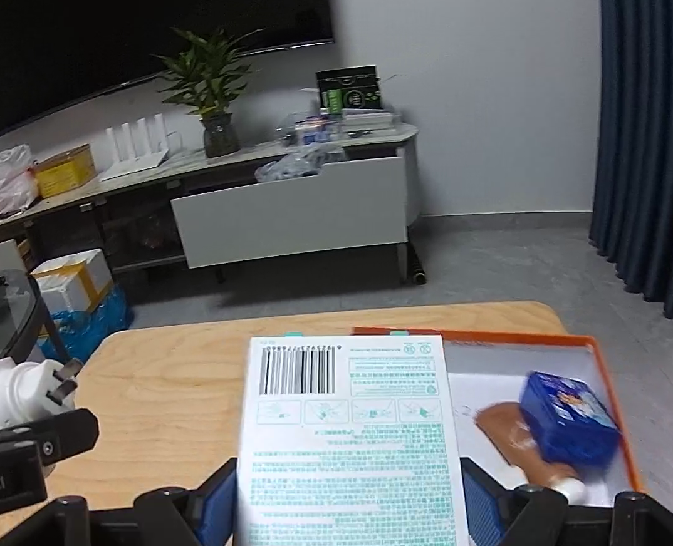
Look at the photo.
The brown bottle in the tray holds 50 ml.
Depth estimate for the white-and-green box at column 348, row 468, please. Report lengths in inches.
4.2 inches

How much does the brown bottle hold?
The brown bottle holds 50 ml.

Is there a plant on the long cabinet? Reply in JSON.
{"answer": "yes"}

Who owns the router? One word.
Unknown

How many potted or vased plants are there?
There is one plant.

What's the camera's distance to the blue pack at column 570, row 424? Report lengths in inches.
11.0 inches

